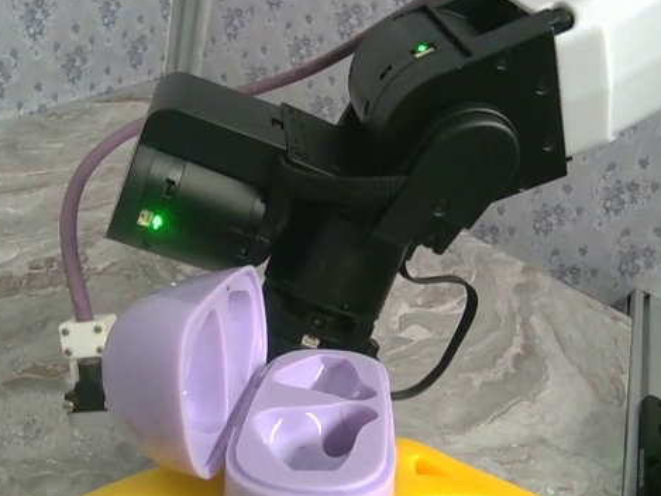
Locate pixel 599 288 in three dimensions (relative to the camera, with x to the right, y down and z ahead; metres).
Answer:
(0.355, 0.054, 0.744)

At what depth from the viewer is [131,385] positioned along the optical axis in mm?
59

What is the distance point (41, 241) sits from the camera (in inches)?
18.73

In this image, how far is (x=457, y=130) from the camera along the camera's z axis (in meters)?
0.180

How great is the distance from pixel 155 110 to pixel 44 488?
25.0 centimetres

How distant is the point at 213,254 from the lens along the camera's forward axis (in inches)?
8.37

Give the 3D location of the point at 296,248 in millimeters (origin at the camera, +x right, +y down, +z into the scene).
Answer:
(-14, 0, 233)

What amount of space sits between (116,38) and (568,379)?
2.292 feet

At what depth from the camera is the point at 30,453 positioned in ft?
1.066

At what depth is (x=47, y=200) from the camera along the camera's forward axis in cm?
52.3

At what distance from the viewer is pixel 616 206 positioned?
694 mm

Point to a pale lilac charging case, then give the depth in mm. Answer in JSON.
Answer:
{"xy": [306, 485], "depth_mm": 57}

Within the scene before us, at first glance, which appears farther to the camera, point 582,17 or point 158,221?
point 158,221

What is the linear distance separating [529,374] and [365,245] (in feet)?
1.199

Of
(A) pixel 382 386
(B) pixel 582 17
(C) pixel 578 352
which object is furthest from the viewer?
(C) pixel 578 352

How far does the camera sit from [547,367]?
21.33 inches

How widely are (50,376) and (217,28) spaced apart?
633 millimetres

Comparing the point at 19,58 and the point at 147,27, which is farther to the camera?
the point at 147,27
